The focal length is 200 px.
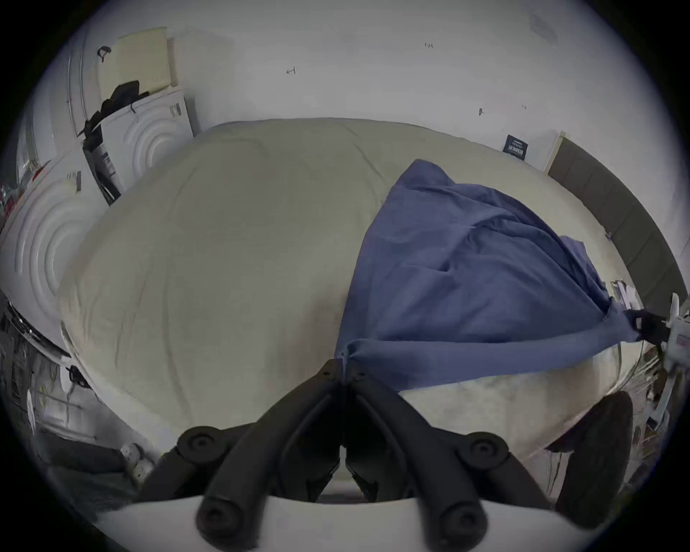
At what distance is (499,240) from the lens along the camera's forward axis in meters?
0.238

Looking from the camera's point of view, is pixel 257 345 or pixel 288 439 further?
pixel 257 345

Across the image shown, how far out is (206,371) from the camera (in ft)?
0.502

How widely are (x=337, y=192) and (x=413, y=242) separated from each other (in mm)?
151

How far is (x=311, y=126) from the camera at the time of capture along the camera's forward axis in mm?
617

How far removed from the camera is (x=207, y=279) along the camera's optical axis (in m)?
0.210

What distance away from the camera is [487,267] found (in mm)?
209

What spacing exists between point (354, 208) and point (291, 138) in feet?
1.363

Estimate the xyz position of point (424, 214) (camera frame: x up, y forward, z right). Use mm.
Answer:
(87, 262, 109)

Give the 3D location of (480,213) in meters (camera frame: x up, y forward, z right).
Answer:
(0.094, 0.250, 0.200)

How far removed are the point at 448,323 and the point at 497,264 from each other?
11.3 centimetres

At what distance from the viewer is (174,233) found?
25.6cm

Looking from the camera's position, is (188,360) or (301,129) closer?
(188,360)

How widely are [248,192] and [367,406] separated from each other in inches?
14.07

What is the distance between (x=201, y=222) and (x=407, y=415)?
1.175 feet

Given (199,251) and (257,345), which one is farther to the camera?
(199,251)

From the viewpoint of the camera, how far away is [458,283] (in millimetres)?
200

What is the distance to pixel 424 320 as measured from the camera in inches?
7.03

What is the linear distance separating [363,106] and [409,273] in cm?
100.5

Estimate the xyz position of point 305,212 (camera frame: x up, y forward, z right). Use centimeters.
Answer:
(9.0, 27.4, -5.6)

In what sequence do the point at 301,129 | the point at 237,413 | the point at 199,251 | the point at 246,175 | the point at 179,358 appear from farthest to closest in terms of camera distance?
1. the point at 301,129
2. the point at 246,175
3. the point at 199,251
4. the point at 179,358
5. the point at 237,413

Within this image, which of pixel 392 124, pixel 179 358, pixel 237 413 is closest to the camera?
pixel 237 413

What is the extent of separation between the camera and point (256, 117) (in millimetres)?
812
